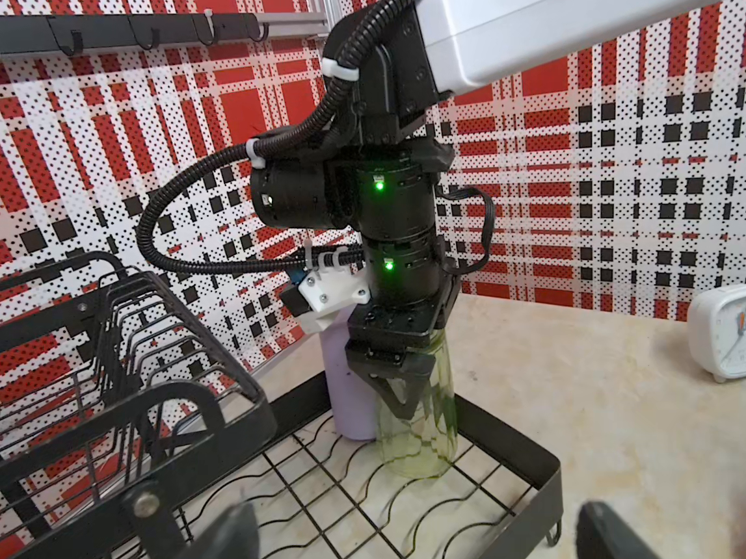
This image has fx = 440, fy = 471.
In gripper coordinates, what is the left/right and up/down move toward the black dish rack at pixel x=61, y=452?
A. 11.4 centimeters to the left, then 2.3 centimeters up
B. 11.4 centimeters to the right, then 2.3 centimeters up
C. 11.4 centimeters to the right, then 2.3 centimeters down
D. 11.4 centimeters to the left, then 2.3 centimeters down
D
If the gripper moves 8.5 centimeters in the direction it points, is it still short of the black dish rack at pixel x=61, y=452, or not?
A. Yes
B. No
B
